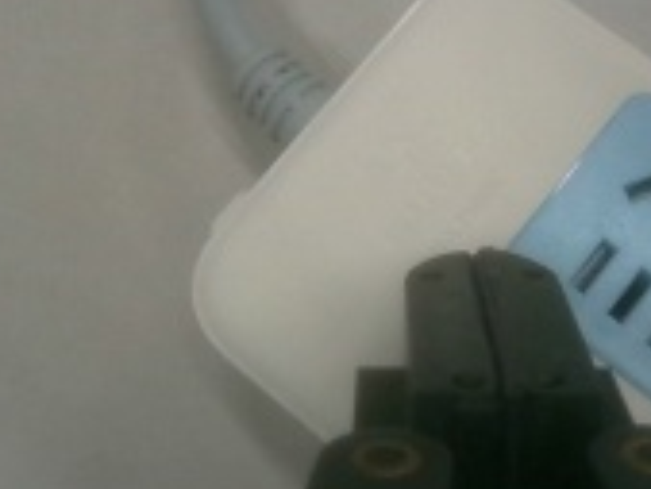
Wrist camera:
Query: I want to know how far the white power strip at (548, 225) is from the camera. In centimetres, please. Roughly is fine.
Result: roughly 11 centimetres
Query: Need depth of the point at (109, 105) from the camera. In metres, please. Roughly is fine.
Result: roughly 0.15 metres
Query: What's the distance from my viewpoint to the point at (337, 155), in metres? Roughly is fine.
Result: roughly 0.12 metres
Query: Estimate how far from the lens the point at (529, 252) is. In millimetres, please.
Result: roughly 110 millimetres
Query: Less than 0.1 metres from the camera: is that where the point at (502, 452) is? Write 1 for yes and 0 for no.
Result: 1
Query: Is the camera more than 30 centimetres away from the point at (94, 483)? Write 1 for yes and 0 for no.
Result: 0
